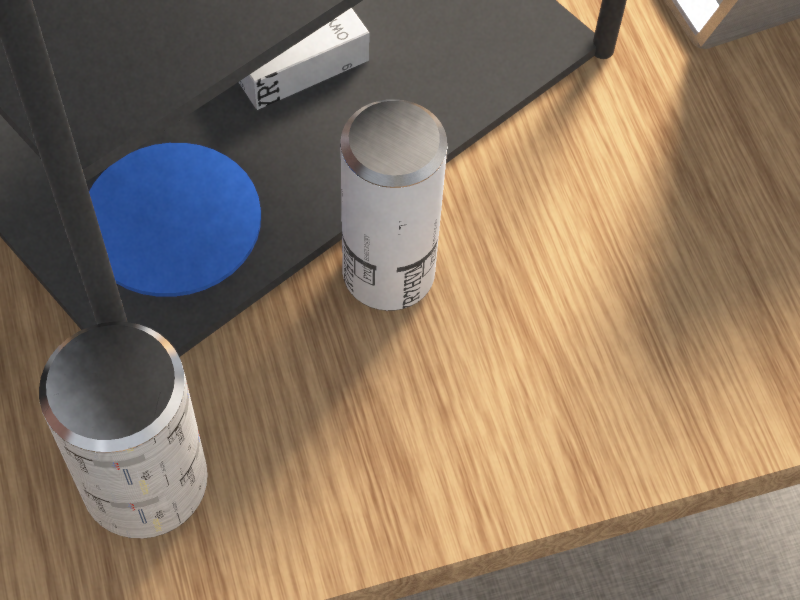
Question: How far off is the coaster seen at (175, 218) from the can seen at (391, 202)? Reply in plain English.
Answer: My estimate is 16.9 cm.

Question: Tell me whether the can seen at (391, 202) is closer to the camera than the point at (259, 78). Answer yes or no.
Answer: yes

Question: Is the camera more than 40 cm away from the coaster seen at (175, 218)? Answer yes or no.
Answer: yes

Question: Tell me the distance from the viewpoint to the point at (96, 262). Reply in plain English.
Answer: Around 64.3 cm.

